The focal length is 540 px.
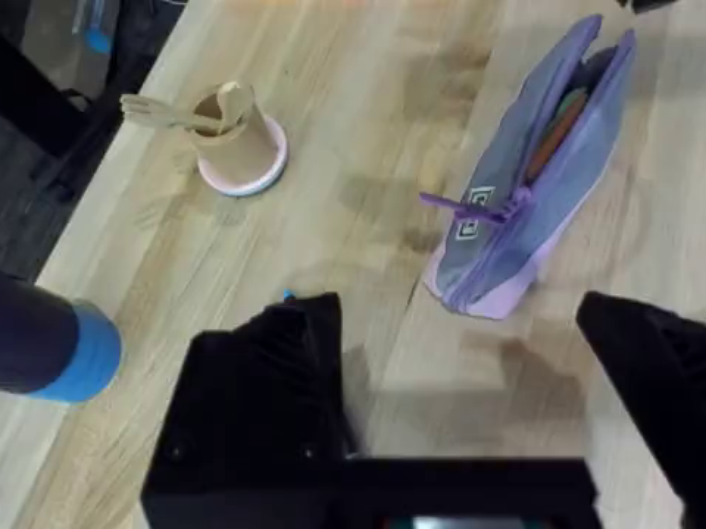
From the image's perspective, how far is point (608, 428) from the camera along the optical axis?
0.365 m

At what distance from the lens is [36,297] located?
13.67 inches

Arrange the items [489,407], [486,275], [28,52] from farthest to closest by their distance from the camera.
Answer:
1. [28,52]
2. [489,407]
3. [486,275]

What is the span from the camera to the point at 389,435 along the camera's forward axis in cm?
38.2

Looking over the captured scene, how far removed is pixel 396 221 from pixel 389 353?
10.9 cm

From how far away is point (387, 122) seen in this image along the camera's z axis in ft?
1.549

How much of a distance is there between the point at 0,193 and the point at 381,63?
156.3 cm

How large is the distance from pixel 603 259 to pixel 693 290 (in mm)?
62

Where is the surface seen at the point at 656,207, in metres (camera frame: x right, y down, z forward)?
(0.231, -0.043, 0.414)

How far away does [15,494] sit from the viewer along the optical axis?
401 mm

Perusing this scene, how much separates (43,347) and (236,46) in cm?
33.6

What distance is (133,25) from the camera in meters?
1.731

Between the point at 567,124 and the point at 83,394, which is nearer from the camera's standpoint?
the point at 567,124

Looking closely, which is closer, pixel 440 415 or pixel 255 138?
pixel 440 415

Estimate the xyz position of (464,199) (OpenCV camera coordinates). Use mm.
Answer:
(79, -46, 383)

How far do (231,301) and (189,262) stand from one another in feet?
0.179

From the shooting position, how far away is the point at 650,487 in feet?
1.148

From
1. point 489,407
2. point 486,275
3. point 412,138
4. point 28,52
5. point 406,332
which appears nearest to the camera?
point 486,275

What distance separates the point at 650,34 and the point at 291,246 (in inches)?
14.05

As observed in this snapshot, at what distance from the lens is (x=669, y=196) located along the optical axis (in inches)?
16.38

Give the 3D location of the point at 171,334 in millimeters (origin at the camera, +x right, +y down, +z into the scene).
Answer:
(-147, 57, 430)

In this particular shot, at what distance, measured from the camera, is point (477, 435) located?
374mm

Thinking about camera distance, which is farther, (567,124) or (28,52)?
(28,52)
